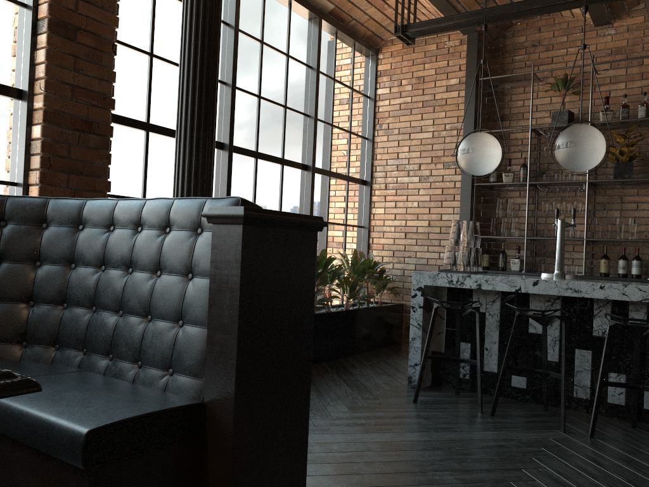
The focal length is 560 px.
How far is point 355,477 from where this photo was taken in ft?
8.39

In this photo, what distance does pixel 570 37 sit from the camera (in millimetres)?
5981

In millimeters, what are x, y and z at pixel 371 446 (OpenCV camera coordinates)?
(250, 1075, 2974)

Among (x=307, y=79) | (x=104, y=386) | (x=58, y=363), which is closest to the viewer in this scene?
(x=104, y=386)

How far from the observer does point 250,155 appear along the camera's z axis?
5063mm

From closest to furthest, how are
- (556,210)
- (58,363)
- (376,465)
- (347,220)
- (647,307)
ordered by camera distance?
1. (58,363)
2. (376,465)
3. (647,307)
4. (556,210)
5. (347,220)

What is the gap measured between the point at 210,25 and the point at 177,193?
33.9 inches

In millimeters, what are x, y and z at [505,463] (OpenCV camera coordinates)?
(909, 1103, 2823)

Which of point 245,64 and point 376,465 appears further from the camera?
point 245,64

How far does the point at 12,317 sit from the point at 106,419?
1083mm

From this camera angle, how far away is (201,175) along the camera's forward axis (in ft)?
9.24

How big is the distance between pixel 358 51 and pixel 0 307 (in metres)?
5.21

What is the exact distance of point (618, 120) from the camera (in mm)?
5365

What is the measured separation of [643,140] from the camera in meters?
5.56

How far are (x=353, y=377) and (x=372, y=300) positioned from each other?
221 cm

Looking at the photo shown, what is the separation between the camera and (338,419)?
343 centimetres

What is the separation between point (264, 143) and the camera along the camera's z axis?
5.25 meters

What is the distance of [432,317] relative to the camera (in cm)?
404

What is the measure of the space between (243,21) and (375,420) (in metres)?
3.55

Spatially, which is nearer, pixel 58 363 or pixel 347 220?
pixel 58 363

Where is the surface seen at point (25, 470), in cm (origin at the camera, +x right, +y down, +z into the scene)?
(-92, 69, 172)

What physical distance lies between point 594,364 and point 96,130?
3629 millimetres

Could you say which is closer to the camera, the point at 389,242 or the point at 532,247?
the point at 532,247
